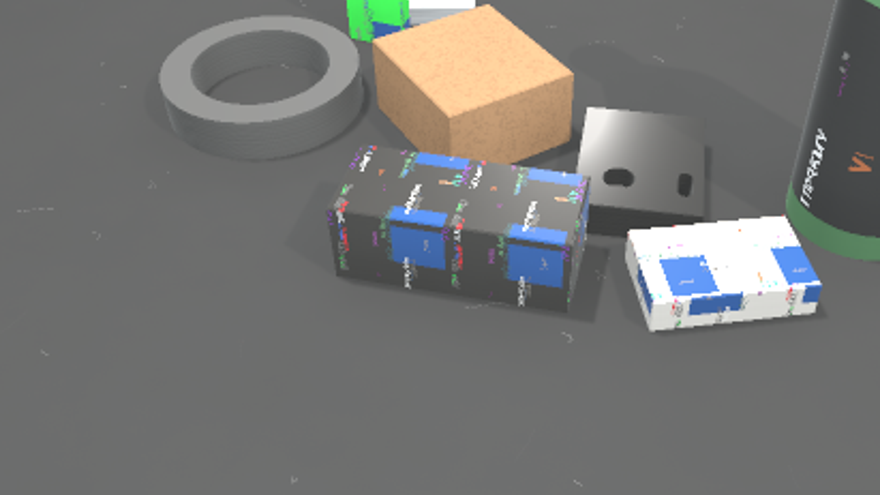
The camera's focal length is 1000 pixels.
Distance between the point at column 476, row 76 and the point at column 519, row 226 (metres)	0.115
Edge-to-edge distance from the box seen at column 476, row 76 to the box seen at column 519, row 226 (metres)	0.027
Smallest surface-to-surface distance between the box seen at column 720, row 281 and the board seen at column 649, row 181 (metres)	0.004
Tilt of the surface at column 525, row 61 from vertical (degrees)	90
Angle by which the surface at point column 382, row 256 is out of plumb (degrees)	0
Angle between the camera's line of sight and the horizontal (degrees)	43
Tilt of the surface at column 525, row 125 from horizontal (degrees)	90
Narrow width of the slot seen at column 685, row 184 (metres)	0.007
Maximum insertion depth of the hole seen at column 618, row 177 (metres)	0.011
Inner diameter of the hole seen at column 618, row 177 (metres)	0.016
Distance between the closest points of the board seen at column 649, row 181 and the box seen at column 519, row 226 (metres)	0.007
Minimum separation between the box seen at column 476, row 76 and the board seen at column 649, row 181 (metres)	0.007
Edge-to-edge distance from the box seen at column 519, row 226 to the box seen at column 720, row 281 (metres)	0.020
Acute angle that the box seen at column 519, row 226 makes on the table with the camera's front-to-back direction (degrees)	72
